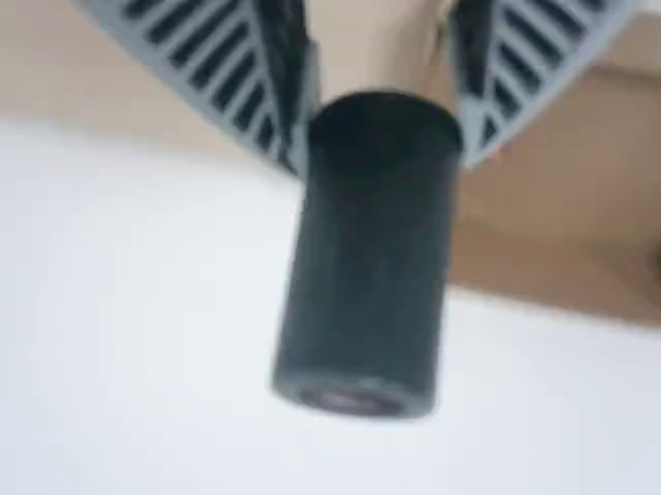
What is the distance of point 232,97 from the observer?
105 millimetres

